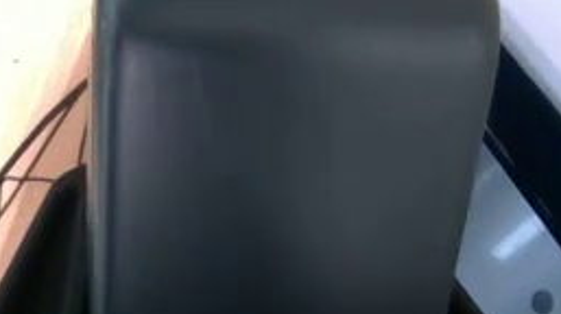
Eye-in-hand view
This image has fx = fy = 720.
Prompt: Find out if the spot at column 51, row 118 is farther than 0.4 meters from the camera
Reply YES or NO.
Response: YES

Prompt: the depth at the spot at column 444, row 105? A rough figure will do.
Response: The picture puts the spot at column 444, row 105 at a depth of 0.06 meters.

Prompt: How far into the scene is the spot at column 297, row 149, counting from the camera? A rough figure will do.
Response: The depth at the spot at column 297, row 149 is 0.06 meters.

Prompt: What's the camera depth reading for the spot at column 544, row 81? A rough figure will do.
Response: In camera coordinates, the spot at column 544, row 81 has a depth of 0.11 meters.

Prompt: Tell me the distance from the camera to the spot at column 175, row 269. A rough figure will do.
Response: The depth at the spot at column 175, row 269 is 0.07 meters.

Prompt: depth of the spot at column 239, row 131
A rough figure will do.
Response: The distance between the lens and the spot at column 239, row 131 is 0.06 meters.

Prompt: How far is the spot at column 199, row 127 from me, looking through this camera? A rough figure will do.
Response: The z-distance from the camera to the spot at column 199, row 127 is 0.06 meters.

